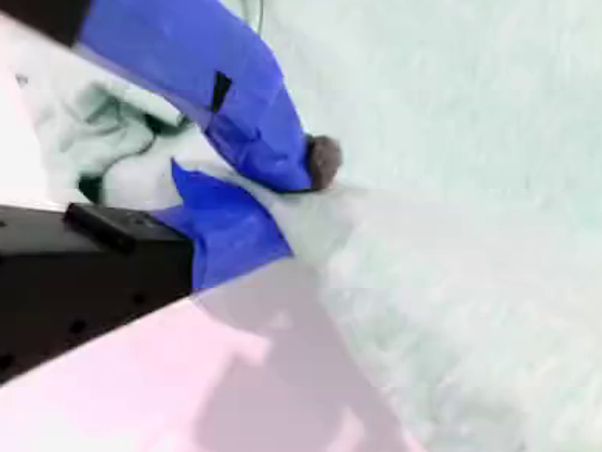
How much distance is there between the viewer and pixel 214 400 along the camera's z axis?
198 mm

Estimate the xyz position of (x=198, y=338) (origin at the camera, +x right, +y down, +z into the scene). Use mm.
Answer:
(-30, 37, 206)

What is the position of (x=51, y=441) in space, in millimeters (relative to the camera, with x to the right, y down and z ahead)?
(-80, 78, 232)

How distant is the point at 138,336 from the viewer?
0.220 meters

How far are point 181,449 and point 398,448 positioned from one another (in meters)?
0.070

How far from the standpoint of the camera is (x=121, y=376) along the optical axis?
0.220 meters

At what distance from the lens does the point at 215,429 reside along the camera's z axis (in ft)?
0.640

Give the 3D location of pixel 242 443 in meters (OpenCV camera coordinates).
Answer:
(-0.016, 0.067, 0.189)

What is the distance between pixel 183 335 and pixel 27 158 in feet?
0.380

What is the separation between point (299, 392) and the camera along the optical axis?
18.2 cm

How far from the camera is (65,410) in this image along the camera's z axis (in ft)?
0.760

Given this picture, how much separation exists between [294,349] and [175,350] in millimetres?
44

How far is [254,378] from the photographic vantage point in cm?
19.1

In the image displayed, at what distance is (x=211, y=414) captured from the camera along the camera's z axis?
0.197 metres

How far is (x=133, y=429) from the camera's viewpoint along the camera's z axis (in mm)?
213
